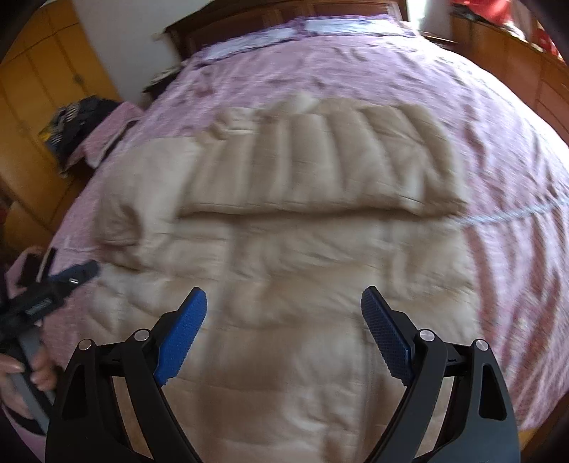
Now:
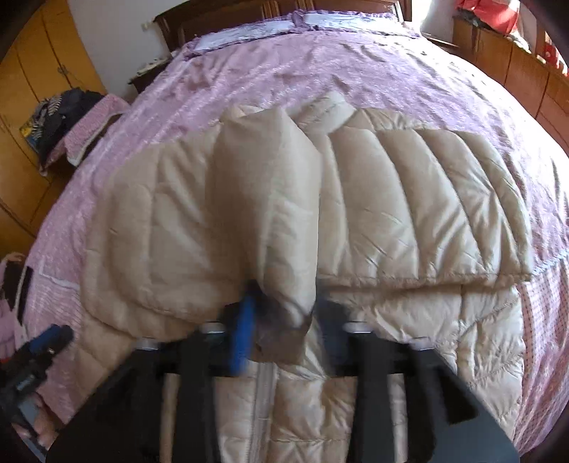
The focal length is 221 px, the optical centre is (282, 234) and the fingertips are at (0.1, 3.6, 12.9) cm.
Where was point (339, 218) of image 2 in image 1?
[281, 167]
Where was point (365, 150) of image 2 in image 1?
[307, 125]
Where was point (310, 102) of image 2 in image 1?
[286, 99]
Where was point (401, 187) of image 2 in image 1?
[332, 145]
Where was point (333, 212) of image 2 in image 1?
[277, 164]
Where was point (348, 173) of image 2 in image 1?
[294, 140]
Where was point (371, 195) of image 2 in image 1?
[303, 151]
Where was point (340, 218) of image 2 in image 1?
[282, 167]
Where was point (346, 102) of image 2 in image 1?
[313, 97]
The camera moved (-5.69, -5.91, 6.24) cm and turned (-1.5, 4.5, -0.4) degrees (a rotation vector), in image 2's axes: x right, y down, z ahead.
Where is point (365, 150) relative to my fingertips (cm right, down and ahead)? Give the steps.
Match in image 1: (307, 125)
Lens distortion: too large to triangulate
Estimated depth ≈ 16.3 cm
Right of the camera ≈ 6.8 cm
Down from the camera ≈ -6.9 cm
From the fingertips = (right, down, depth) - fingertips = (6.8, -6.9, 16.3) - (0.1, 3.6, 12.9) = (6.7, -10.5, 3.4) cm
Between the fingers? no
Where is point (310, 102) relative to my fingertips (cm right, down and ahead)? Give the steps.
Match in image 1: (286, 99)
Lens distortion: too large to triangulate
Estimated depth ≈ 24.1 cm
Right of the camera ≈ 3.5 cm
Down from the camera ≈ -16.6 cm
From the fingertips = (right, down, depth) - fingertips = (3.5, -16.6, 24.1) - (0.1, 3.6, 12.9) = (3.4, -20.2, 11.2) cm
Between the fingers? no
